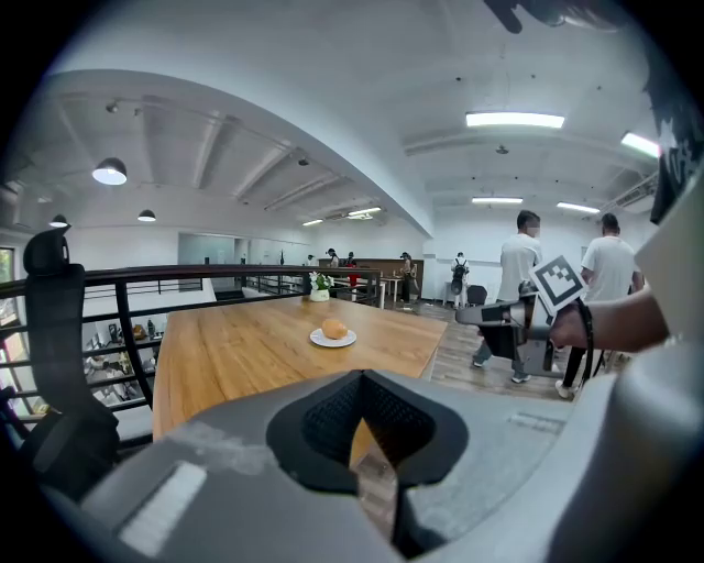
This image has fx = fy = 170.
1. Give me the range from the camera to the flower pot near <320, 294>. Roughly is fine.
Around 4 feet.
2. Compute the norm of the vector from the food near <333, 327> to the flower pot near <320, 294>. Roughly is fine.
Around 2 feet.
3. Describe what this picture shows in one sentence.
A fisheye view over a gripper shows a wooden table with a round orange-brown item on a white plate and a small potted plant, beside a dark railing in a bright white room with several people in the background.
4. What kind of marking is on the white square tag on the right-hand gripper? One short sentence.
It has a black-and-white blocky fiducial-style pattern.
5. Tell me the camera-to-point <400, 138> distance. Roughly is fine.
Around 8 feet.
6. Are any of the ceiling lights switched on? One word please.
Yes
